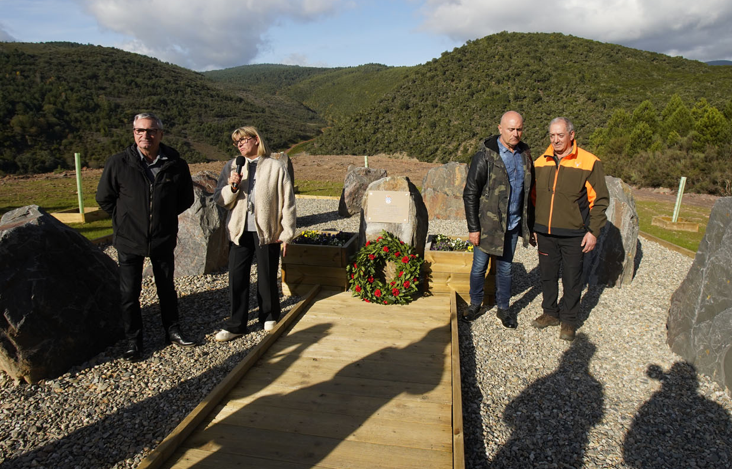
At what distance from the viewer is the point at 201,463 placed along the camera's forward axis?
2.60 m

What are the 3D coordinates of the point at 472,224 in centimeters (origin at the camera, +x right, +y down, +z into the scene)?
(110, -10, 429)

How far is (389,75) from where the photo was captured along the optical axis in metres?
78.0

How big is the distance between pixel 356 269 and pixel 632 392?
3.13 meters

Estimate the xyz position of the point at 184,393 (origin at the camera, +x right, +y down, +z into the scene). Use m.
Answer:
(-1.50, 1.32, 3.58)

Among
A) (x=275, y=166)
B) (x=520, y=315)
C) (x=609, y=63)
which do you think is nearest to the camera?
(x=275, y=166)

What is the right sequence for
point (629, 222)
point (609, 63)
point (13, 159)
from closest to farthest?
1. point (629, 222)
2. point (13, 159)
3. point (609, 63)

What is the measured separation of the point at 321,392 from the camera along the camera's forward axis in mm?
3338

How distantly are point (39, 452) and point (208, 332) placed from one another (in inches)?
74.5

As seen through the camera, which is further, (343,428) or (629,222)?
(629,222)

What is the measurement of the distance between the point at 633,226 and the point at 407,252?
12.3 ft

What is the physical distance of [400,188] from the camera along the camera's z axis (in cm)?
571

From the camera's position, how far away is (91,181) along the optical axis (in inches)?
829

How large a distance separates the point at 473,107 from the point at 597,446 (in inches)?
1799

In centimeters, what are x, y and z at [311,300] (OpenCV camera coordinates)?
(-66, 82, 521)

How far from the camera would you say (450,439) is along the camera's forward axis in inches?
108

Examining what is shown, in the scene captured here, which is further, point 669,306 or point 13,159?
point 13,159

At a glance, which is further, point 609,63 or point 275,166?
point 609,63

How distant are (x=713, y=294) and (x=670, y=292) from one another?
8.18 feet

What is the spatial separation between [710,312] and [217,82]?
82308mm

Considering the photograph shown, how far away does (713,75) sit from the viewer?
38717mm

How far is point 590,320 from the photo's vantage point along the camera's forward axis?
504 centimetres

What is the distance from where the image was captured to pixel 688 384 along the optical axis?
141 inches
